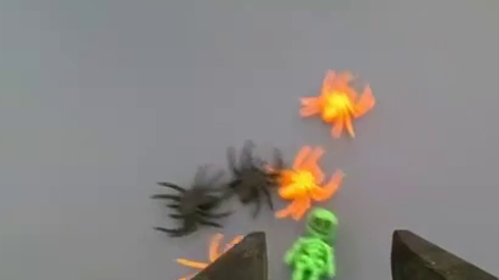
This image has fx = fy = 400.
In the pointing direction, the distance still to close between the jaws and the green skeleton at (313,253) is 4 cm.
